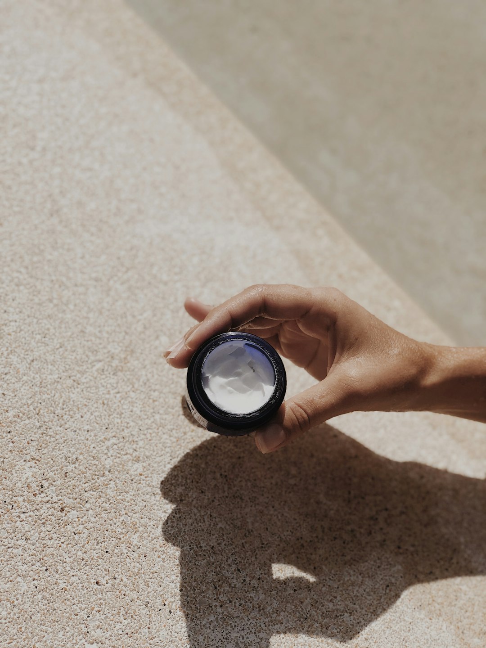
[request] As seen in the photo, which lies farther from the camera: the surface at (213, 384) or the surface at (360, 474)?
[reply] the surface at (360, 474)
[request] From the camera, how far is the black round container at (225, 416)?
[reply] ~15.7 inches
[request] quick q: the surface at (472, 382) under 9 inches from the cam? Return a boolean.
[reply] false
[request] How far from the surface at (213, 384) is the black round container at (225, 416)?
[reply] ~0.8 inches
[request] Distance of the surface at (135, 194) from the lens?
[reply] ~23.6 inches
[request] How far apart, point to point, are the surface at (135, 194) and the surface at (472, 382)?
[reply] ~11.9 inches
